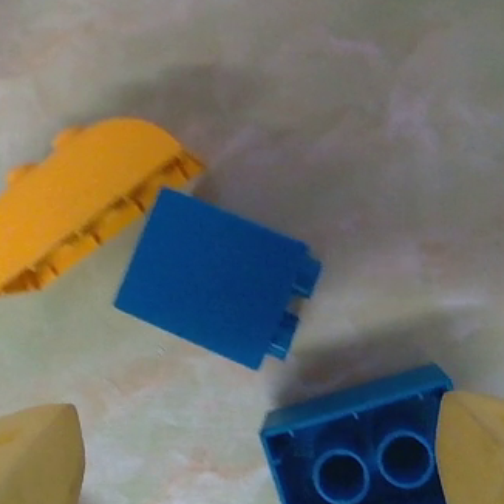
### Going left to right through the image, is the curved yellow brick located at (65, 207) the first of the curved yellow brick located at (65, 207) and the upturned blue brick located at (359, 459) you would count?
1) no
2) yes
2) yes

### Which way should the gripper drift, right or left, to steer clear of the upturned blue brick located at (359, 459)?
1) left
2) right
1) left

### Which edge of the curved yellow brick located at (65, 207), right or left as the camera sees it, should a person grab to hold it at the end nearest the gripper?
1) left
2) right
2) right

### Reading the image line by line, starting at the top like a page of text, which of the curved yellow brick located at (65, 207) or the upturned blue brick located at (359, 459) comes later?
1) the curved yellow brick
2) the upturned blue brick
2) the upturned blue brick

